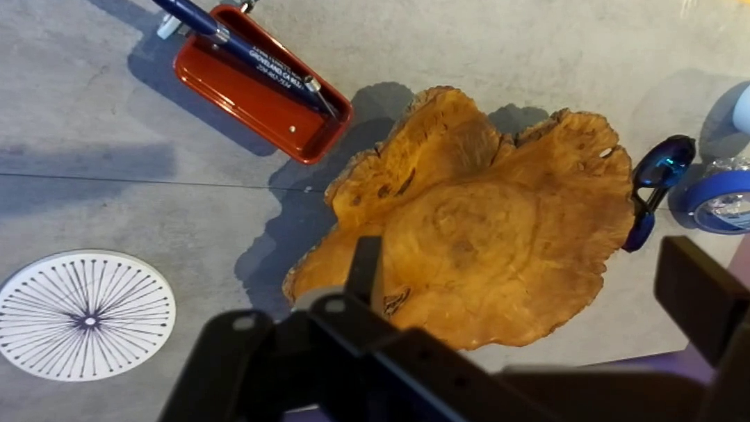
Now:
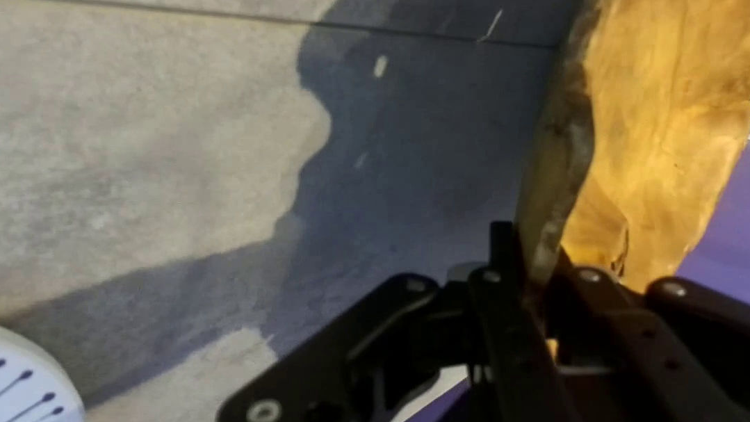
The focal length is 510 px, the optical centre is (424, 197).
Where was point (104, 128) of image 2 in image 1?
[195, 217]
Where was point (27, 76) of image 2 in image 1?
[177, 202]
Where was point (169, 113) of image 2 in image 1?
[215, 214]
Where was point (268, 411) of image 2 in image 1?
on the gripper
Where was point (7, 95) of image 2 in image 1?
[171, 207]
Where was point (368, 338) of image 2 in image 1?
on the gripper
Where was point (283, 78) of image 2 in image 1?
[258, 206]
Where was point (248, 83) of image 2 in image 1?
[244, 207]
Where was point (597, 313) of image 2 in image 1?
on the gripper
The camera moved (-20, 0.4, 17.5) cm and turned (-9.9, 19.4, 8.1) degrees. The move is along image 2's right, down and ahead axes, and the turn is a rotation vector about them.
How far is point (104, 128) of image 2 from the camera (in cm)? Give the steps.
Match in image 1: (195, 217)
Lens distortion: small
With the camera's turn undone = (195, 217) rotated by (9.9, -19.4, -8.1) degrees = (-62, 177)
Shift in x = -62 − 104 = -166 px
Pixels from centre = -62 − 424 = -486 px
Depth = (focal length × move right − pixels from centre × move ahead) ÷ shift = (510 × (-20) − (-486) × 17.5) ÷ (-166) = (-10200 − (-8505)) ÷ (-166) = -1695 ÷ (-166) = 10.2 cm
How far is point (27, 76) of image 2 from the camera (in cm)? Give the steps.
Match in image 1: (177, 202)
Lens distortion: small
With the camera's turn undone = (177, 202) rotated by (9.9, -19.4, -8.1) degrees = (-96, 161)
Shift in x = -96 − 27 = -123 px
Pixels from centre = -96 − 424 = -520 px
Depth = (focal length × move right − pixels from centre × move ahead) ÷ shift = (510 × (-20) − (-520) × 17.5) ÷ (-123) = (-10200 − (-9100)) ÷ (-123) = -1100 ÷ (-123) = 8.9 cm
